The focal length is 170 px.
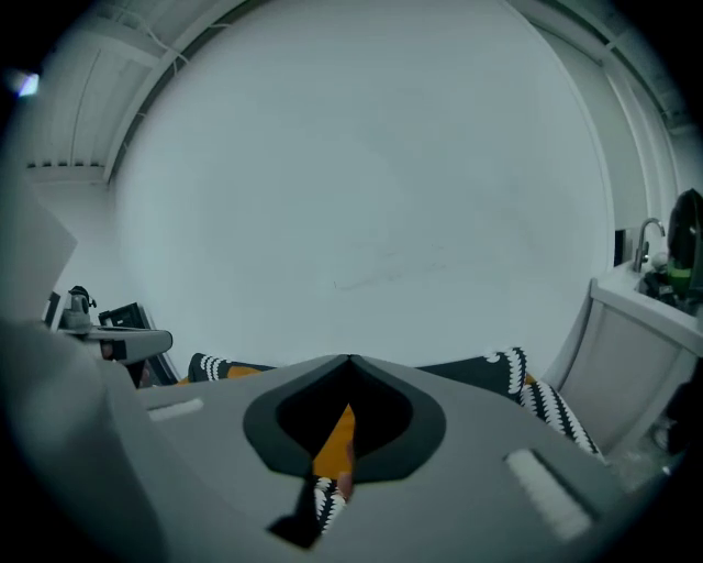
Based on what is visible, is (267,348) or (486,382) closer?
(486,382)

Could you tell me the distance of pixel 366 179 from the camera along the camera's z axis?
0.377 m

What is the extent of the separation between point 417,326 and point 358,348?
0.620 ft

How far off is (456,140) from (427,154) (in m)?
0.092

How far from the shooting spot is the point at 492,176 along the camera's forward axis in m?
0.309

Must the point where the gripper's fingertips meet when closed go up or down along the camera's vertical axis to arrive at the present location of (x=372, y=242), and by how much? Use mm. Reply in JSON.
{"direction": "up", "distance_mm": 137}

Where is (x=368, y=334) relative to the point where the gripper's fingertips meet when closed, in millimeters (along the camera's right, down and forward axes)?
(58, 119, 364)

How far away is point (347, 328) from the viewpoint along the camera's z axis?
479 mm

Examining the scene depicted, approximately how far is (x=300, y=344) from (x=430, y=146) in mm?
690

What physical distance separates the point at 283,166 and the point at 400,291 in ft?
1.559

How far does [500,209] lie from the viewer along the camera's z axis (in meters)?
0.324

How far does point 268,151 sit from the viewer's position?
0.401 metres

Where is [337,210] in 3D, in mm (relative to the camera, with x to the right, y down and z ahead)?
(-34, -167, 409)

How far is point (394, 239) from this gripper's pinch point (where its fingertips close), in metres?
0.345

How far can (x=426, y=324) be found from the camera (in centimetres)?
43.0

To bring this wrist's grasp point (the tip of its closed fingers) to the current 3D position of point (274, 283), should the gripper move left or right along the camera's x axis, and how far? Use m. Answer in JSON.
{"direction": "left", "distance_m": 0.234}

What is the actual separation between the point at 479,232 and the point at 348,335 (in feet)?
1.499

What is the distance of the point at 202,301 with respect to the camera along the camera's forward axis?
60.2 cm

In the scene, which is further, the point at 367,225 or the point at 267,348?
the point at 267,348

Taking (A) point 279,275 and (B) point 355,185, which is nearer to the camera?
(B) point 355,185

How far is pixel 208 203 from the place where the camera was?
1.584 feet

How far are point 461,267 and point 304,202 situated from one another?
1.458 ft

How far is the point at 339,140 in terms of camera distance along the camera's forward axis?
36.2 cm

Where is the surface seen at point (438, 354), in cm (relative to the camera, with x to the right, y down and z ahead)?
(26.3, 23.6, 44.1)

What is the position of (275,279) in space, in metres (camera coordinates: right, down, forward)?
(-0.236, 0.012, 0.491)
